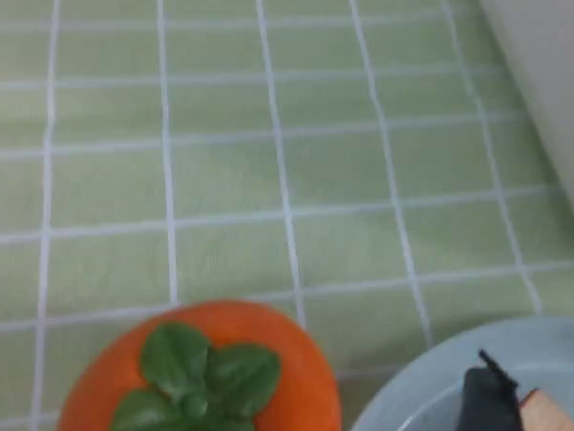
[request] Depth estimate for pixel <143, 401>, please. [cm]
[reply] About 25.0 cm.
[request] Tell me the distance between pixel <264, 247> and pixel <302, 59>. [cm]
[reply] 10.8 cm or so.
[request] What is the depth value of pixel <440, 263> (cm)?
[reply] Around 35.1 cm.
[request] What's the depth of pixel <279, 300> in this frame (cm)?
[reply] 34.1 cm, roughly.
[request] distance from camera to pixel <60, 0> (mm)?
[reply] 437 mm or so.
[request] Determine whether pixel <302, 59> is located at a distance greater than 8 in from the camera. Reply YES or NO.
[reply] YES
